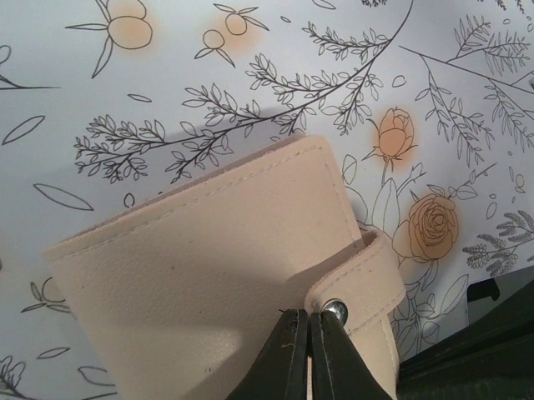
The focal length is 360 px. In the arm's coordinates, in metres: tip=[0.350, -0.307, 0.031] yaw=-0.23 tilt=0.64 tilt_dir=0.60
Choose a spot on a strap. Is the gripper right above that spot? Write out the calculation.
Strap: at (366, 276)
Going straight down, the gripper lands at: (279, 308)
Gap right in the picture: about 0.020 m
Gap up in the picture: about 0.012 m
Picture right, in the arm's axes = (cos(yaw), sin(yaw)) = (cos(-0.23), sin(-0.23)) = (0.974, -0.228)
Picture up, in the arm's axes = (-sin(yaw), cos(yaw)) = (0.228, 0.974)
Move = gap right * picture right + gap up * picture up = 0.020 * (0.974, -0.228) + 0.012 * (0.228, 0.974) = (0.022, 0.007) m
New position = tip + move = (0.350, -0.307) + (0.022, 0.007) = (0.372, -0.300) m
Distance to move = sqrt(0.022^2 + 0.007^2) = 0.023 m
Lined up (within 0.02 m)? 0.023 >= 0.02, so no
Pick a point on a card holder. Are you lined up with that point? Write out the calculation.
Card holder: at (216, 251)
Going straight down, the gripper lands at: (279, 308)
Gap right in the picture: about -0.023 m
Gap up in the picture: about 0.022 m
Picture right, in the arm's axes = (cos(yaw), sin(yaw)) = (cos(-0.23), sin(-0.23)) = (0.974, -0.228)
Picture up, in the arm's axes = (-sin(yaw), cos(yaw)) = (0.228, 0.974)
Move = gap right * picture right + gap up * picture up = -0.023 * (0.974, -0.228) + 0.022 * (0.228, 0.974) = (-0.017, 0.027) m
New position = tip + move = (0.350, -0.307) + (-0.017, 0.027) = (0.333, -0.280) m
Distance to move = sqrt((-0.017)^2 + 0.027^2) = 0.032 m
Lined up (within 0.02 m)? 0.032 >= 0.02, so no
